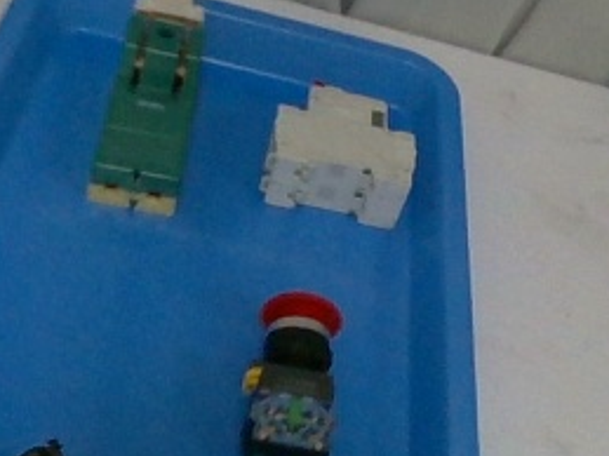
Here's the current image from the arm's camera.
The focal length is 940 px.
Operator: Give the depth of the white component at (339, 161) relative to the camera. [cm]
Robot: The white component at (339, 161) sits about 49.3 cm away.
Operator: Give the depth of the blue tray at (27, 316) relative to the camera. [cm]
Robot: The blue tray at (27, 316) sits about 42.4 cm away.
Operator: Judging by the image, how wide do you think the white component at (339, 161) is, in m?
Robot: Around 0.076 m across.
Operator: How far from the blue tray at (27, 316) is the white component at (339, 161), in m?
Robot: I'd say 0.174 m.
